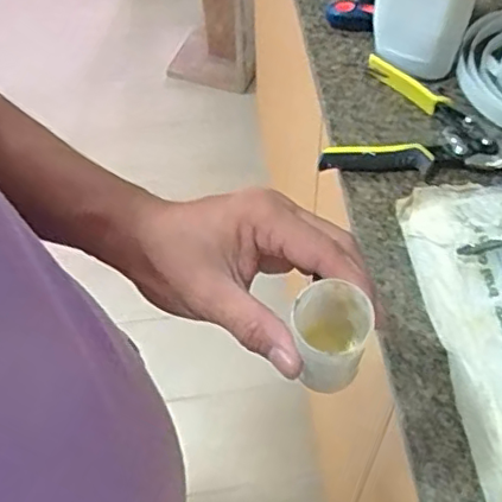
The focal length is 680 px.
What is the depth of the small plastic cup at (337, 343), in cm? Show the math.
Edge pixels: (332, 279), (332, 394)
True size ≈ 6.0 cm
Apparent size = 394 − 279 = 115 px
Distance = focal length × true size / apparent size = 680 × 6.0 / 115 = 35.5 cm
